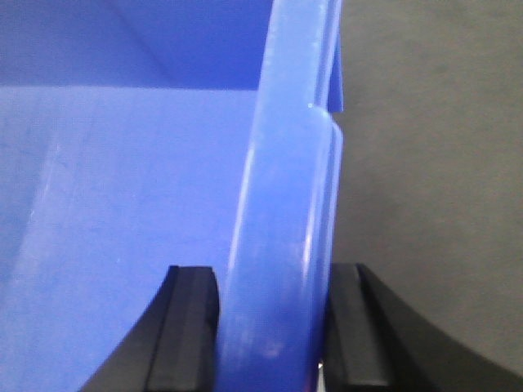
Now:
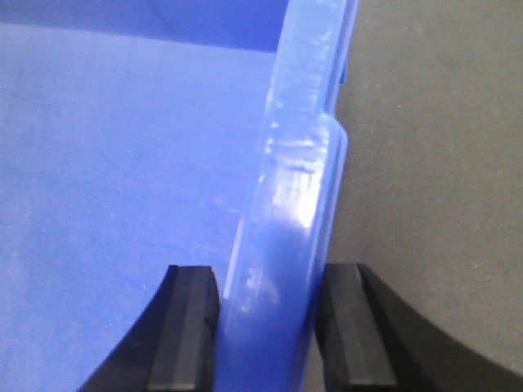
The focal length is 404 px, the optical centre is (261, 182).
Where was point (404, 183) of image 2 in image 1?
[402, 178]
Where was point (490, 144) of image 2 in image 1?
[487, 140]
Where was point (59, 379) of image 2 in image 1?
[71, 365]
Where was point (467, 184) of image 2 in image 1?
[464, 179]
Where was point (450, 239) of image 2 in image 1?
[447, 233]
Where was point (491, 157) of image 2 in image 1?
[488, 153]
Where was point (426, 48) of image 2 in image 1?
[426, 45]
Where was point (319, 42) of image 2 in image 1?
moved
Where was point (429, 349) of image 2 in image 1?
on the gripper
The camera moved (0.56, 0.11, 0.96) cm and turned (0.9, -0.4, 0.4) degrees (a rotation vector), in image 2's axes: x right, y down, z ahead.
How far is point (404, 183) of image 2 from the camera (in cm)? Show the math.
Same point in image 1: (402, 178)
Lens distortion: small
Corrected for the turn = (402, 178) rotated by (-0.9, 0.4, -0.4) degrees = (405, 183)
Disparity in x = 405 - 404 = 1 px, too small to triangulate
Depth: about 51.3 cm
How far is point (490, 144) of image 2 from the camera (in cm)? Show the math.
Same point in image 1: (487, 140)
Lens distortion: small
Corrected for the turn = (487, 140) rotated by (-0.9, 0.4, -0.4) degrees = (490, 145)
Disparity in y = 145 - 144 = 1 px, too small to triangulate
Depth: about 53.1 cm
